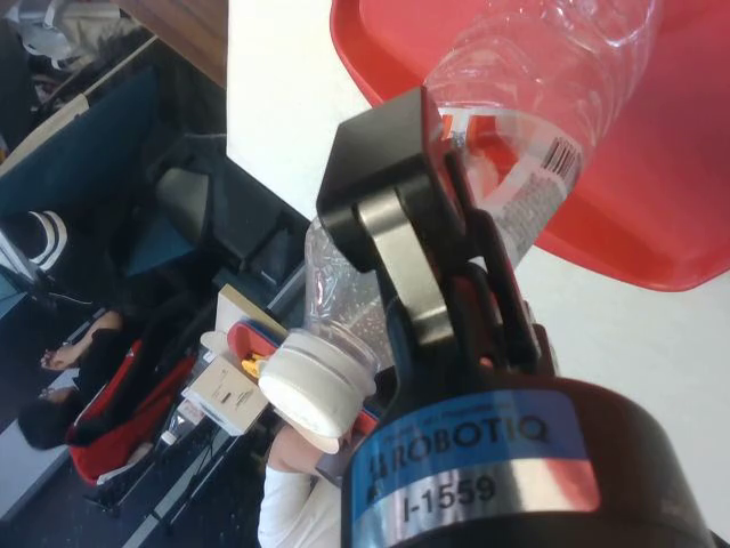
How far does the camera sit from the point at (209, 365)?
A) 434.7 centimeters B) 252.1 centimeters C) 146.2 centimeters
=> C) 146.2 centimeters
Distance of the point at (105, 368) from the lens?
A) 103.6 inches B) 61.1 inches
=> A) 103.6 inches
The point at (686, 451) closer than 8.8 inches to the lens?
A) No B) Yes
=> A) No
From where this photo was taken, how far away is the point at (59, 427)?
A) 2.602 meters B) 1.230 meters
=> A) 2.602 meters
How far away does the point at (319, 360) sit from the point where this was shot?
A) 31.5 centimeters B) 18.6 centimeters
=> A) 31.5 centimeters
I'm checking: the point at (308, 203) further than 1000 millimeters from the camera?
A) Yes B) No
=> B) No
